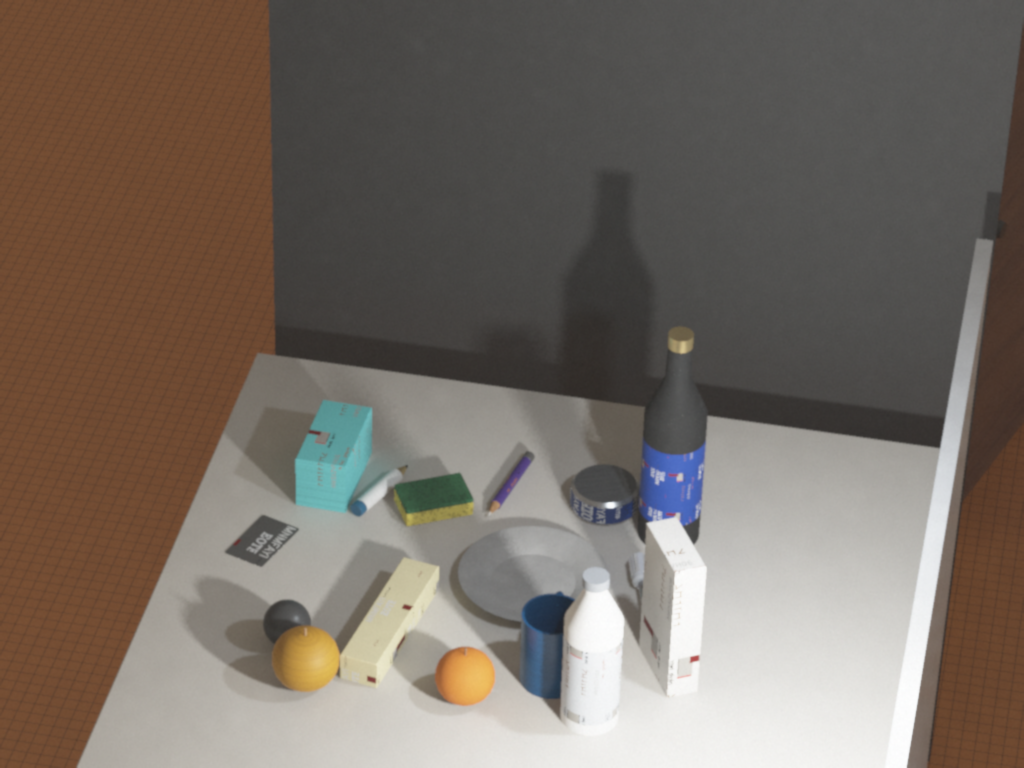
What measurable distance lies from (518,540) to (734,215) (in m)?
0.53

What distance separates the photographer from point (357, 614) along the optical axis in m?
4.29

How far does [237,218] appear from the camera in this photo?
19.996ft

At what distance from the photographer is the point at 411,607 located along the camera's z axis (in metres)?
4.24

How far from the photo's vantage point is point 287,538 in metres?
4.39

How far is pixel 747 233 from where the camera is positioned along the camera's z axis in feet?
15.07

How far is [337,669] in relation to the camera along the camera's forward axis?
13.667 ft

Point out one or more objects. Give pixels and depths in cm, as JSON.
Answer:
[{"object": "marker", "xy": [511, 481], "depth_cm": 447.4}]

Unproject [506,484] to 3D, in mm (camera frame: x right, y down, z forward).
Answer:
(-7, 125, 4468)

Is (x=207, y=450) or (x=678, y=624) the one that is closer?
(x=678, y=624)

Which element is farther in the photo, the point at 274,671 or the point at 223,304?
the point at 223,304

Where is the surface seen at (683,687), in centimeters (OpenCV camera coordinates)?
(19.9, 35.2, 417.7)

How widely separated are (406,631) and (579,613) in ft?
0.94

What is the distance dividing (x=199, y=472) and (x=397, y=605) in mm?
1347

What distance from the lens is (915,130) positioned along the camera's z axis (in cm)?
445.3

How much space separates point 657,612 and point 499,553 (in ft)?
0.94

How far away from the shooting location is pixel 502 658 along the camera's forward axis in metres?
4.23

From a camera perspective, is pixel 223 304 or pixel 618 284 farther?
pixel 223 304
